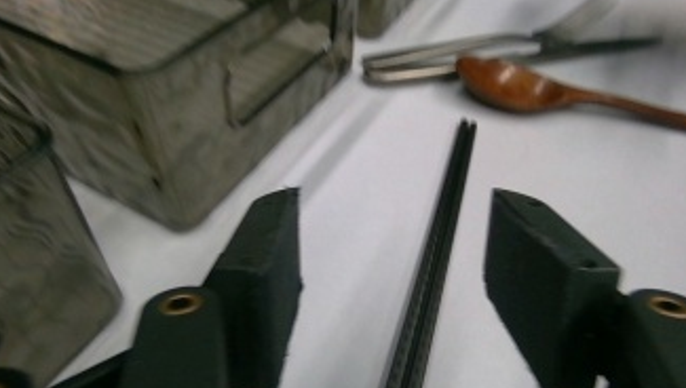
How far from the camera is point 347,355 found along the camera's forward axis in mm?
161

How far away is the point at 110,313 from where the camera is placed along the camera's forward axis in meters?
0.162

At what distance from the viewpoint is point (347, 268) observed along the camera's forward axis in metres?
0.185

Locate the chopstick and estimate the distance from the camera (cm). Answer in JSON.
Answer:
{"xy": [435, 260], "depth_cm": 18.7}

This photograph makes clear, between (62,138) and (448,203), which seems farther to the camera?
(448,203)

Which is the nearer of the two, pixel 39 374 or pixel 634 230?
pixel 39 374

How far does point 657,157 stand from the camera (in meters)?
0.246

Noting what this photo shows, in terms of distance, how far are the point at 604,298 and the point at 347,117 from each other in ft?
0.633

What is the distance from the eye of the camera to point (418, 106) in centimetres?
26.0

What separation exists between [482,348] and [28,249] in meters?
0.147

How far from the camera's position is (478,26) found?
0.328 m

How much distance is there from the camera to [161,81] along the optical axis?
13.9cm

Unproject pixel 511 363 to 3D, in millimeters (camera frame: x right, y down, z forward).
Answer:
(61, 61, 163)

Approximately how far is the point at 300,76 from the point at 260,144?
0.127 feet

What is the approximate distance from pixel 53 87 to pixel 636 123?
292 mm

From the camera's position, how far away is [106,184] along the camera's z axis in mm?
190

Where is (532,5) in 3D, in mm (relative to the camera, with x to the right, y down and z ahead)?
(150, -149, 356)

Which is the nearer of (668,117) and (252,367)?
(252,367)
